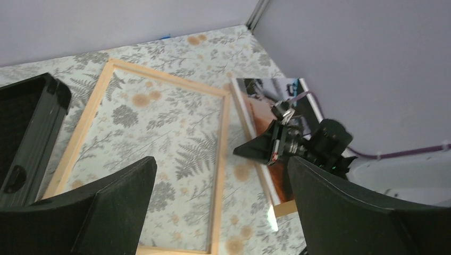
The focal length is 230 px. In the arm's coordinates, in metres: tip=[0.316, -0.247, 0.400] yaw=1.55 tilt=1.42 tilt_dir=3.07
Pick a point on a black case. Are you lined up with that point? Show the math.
Black case: pixel (27, 160)
Going straight down, the gripper lands at: (156, 230)
Error right in the picture ≈ -0.186 m
Error up in the picture ≈ 0.051 m
Picture right, in the arm's axes = (cos(yaw), sin(yaw)) = (cos(1.55), sin(1.55)) = (0.021, 1.000)
Picture up, in the arm's axes = (-sin(yaw), cos(yaw)) = (-1.000, 0.021)
Move = error right × picture right + error up × picture up = -0.186 × (0.021, 1.000) + 0.051 × (-1.000, 0.021) = (-0.055, -0.185) m
New position = tip + move = (0.316, -0.247) + (-0.055, -0.185) = (0.261, -0.432) m
Length of the move = √((-0.055)² + (-0.185)²) = 0.193 m
Lined up (within 0.02 m)? 0.193 ≥ 0.02, so no
